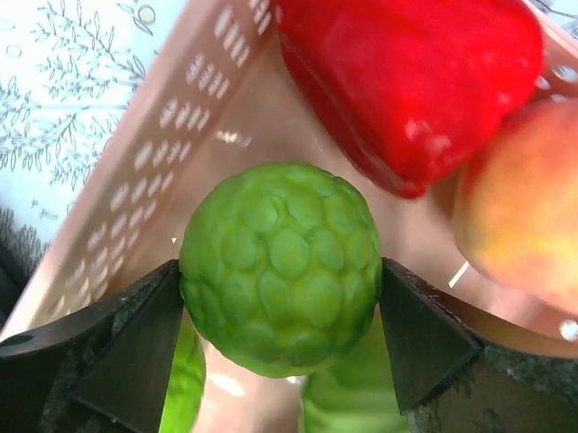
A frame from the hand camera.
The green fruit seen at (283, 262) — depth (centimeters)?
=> 10.8 cm
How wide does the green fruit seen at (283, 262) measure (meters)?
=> 0.064 m
